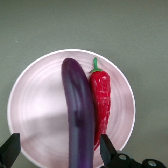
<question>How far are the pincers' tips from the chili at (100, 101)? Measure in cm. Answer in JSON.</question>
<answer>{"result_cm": 7.6}</answer>
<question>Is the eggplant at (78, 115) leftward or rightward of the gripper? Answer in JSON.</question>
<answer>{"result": "right"}</answer>
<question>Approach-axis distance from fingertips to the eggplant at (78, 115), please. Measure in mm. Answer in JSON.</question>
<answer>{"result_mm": 18}</answer>
